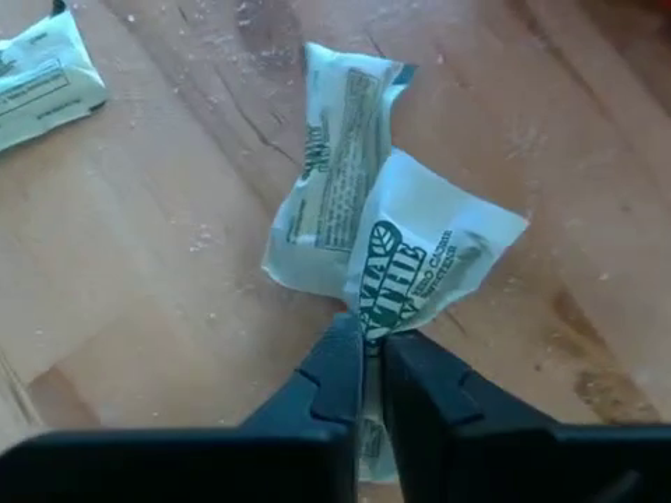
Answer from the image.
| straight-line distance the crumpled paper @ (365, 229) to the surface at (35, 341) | 10.2 centimeters |
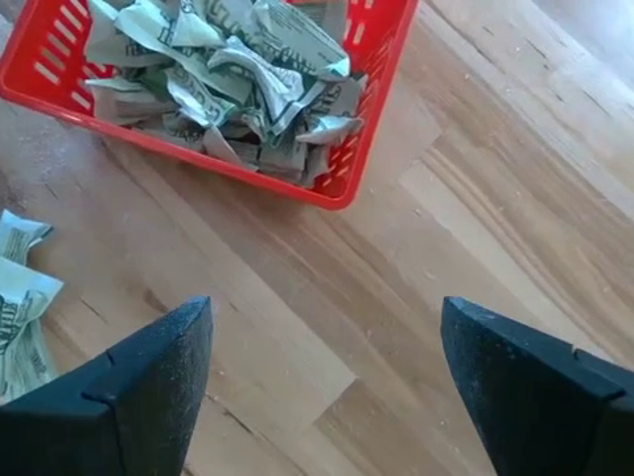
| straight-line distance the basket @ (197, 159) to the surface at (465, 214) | 14.5 centimeters |
